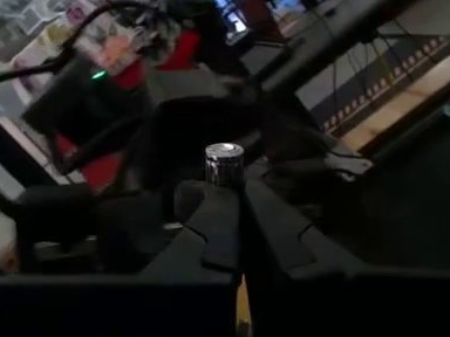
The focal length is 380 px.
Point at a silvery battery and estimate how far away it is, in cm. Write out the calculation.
Position in the image: (223, 164)
Endpoints: (204, 166), (244, 166)
Span in the image = 244 - 204 = 40 px
Actual span: about 1.1 cm
Distance = focal length * actual span / span in the image = 380 * 1.1 / 40 = 10.5 cm
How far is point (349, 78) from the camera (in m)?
3.122
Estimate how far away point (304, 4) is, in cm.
132.6
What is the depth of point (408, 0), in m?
3.558
